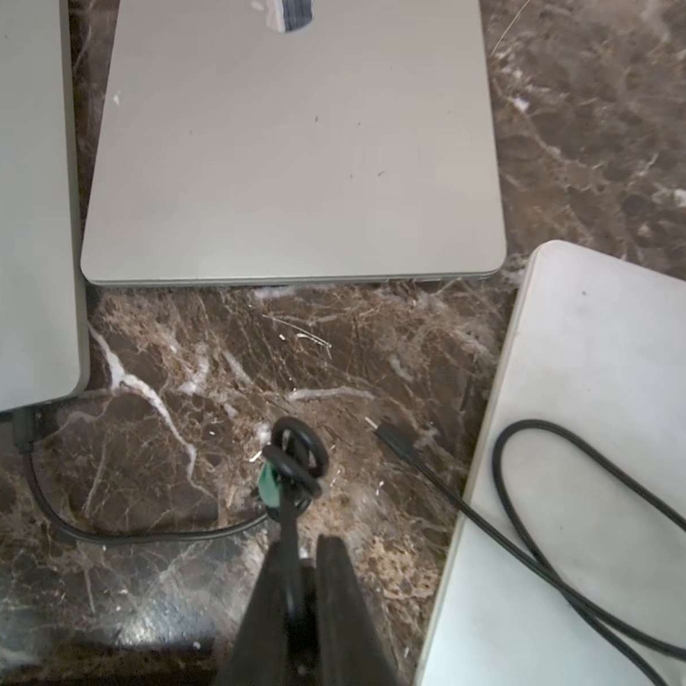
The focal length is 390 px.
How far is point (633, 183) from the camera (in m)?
0.20
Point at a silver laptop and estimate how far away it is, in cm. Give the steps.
Position in the image: (298, 148)
Opposite edges: (99, 142), (494, 142)
Apparent size = 494 - 99 = 395 px
True size ~ 21.0 cm
Distance = focal length * true size / apparent size = 390 * 21.0 / 395 = 20.7 cm
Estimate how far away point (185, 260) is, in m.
0.19
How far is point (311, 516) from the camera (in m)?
0.17
